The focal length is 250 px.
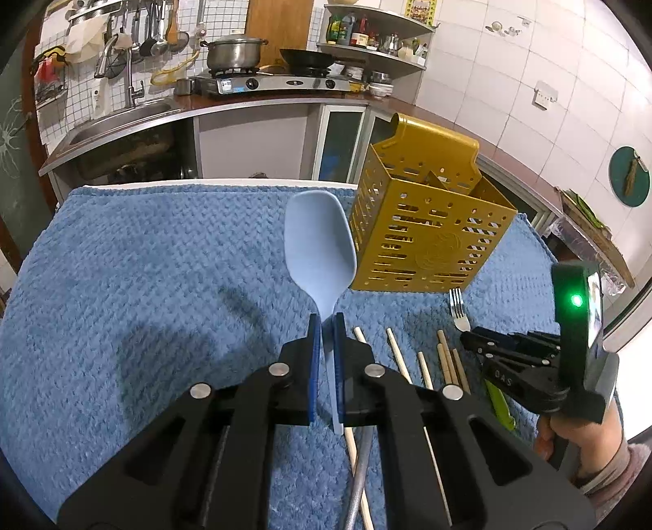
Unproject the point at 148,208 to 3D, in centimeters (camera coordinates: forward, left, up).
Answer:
(29.2, 25.5, 7.5)

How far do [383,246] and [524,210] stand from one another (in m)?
1.012

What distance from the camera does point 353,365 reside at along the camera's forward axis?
0.079 metres

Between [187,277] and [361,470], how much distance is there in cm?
23.7

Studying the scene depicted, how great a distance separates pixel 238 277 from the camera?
0.244 m

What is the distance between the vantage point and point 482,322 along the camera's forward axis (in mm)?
257

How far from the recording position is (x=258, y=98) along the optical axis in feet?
2.681

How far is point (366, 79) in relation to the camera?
1520mm

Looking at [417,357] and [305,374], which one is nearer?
[305,374]

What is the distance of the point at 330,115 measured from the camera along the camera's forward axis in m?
1.082

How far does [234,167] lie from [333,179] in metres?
0.634

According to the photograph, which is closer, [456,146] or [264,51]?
[456,146]

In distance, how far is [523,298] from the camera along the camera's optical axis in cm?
30.1

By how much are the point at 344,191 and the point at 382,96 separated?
1.438 meters

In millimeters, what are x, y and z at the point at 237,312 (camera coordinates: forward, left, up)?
(218, 81, -48)

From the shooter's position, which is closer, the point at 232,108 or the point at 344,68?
the point at 232,108

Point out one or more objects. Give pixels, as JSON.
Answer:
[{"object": "pinkish fleecy sleeve", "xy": [623, 468]}]

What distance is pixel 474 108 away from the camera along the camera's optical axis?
46.44 inches
